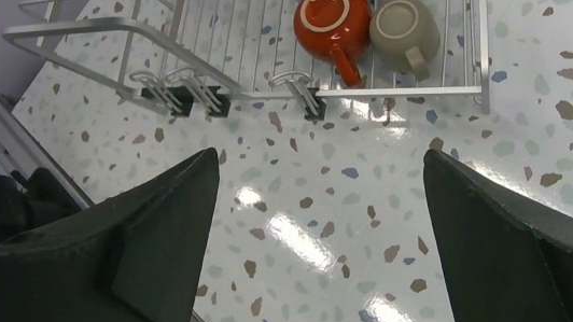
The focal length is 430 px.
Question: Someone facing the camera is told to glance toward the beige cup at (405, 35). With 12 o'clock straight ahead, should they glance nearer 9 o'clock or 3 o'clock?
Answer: 9 o'clock

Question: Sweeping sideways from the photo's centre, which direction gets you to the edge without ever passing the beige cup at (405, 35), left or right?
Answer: left

